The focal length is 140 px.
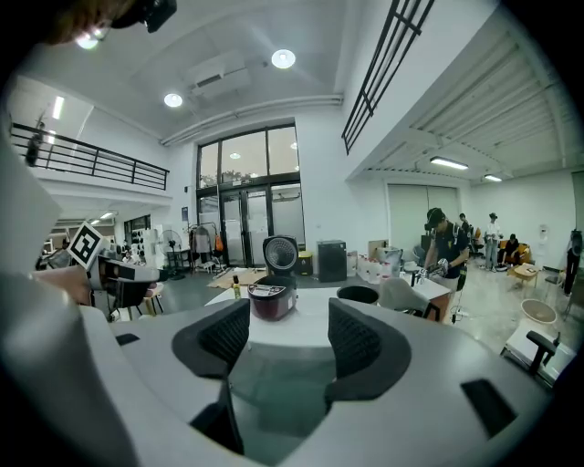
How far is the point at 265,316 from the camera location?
0.66 metres

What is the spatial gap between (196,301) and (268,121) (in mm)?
5050

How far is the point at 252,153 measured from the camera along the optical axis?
156.14 inches

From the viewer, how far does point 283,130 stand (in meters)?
3.82

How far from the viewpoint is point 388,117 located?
1.18m

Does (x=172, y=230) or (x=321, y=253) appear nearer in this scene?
(x=321, y=253)

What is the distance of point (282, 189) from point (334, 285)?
288.7 centimetres

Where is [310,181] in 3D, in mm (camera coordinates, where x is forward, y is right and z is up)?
(3579, 578, 1325)

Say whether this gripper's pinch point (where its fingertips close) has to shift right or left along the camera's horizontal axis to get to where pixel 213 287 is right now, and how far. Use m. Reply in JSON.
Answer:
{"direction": "left", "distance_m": 1.709}

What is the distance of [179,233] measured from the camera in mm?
3962

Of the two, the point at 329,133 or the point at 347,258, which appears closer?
the point at 347,258

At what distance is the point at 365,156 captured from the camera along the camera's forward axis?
6.730ft

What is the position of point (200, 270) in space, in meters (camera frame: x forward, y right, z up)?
(3.957, -2.895, -1.287)

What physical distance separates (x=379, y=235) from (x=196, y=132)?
257.72 inches

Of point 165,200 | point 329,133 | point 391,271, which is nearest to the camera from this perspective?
point 391,271

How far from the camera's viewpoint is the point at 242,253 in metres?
4.11

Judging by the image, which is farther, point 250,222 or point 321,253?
point 250,222

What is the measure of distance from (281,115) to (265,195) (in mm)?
2574

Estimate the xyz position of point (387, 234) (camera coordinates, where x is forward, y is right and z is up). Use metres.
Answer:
(3.328, 2.696, -0.106)

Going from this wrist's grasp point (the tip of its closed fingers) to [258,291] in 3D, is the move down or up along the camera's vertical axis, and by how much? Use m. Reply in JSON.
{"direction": "down", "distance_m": 0.263}

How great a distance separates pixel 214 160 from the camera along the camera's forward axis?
4126 millimetres

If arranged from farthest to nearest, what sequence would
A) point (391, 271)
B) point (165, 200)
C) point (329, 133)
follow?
point (165, 200)
point (329, 133)
point (391, 271)

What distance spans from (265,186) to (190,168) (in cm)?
276.5

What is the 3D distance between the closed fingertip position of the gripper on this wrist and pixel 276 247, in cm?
88.0

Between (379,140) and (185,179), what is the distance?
535.0 cm

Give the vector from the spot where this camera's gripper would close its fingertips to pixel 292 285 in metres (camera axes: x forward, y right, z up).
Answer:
(0.670, 0.026, -0.270)

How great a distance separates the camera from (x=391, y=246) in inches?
129.26
